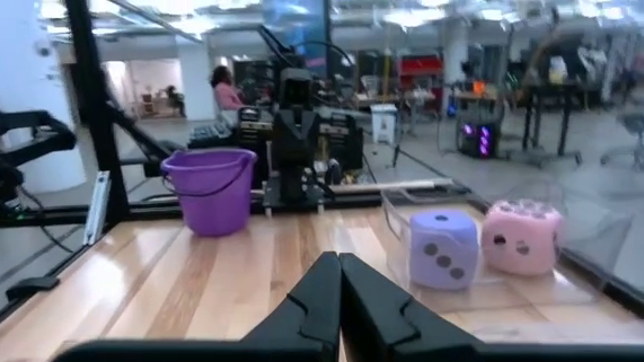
Jaw opening for the block seen at (x=443, y=229), in mm? Leave out the unit.
79
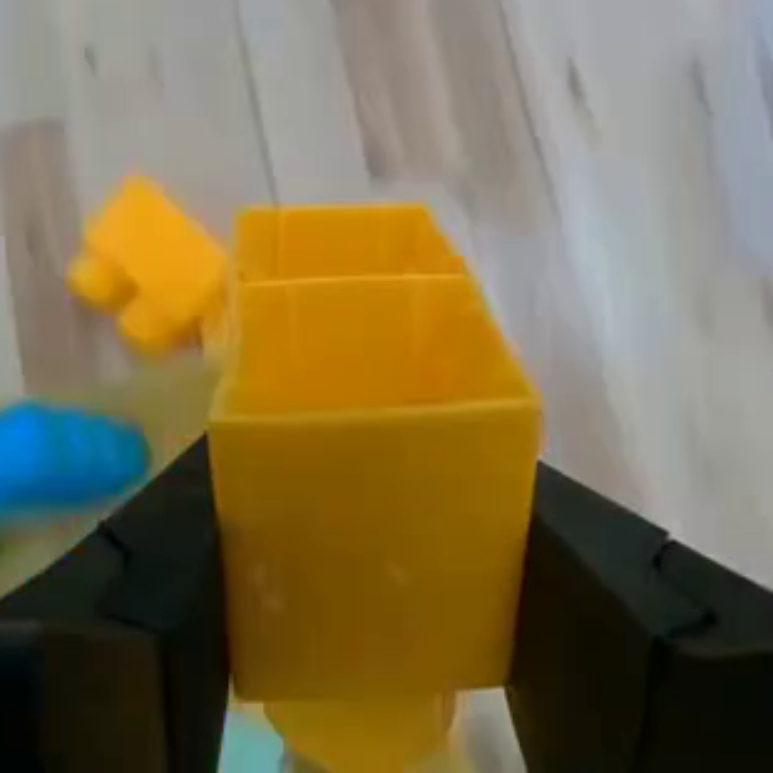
Jaw opening for the hollow yellow block seen at (x=418, y=587), in mm? Leave out the unit.
31
